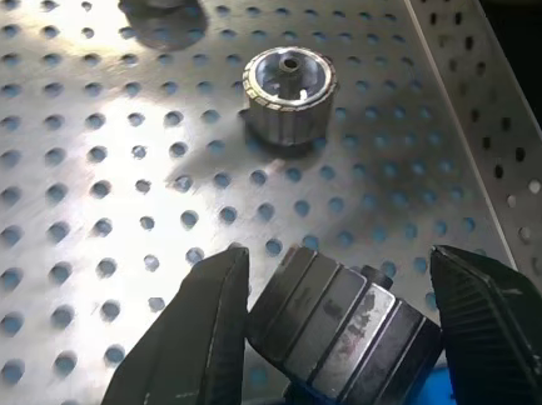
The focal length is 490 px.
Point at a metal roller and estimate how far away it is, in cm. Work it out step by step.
Pixel: (289, 80)
Opposite edges: (287, 48), (294, 144)
Size in pixels = sqrt((294 - 287)^2 + (144 - 48)^2) = 96 px
Actual size: about 4.0 cm
Depth = focal length * actual size / size in pixels = 490 * 4.0 / 96 = 20.4 cm
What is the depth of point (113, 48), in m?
0.205
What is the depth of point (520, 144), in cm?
20.4
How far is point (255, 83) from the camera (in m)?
0.193
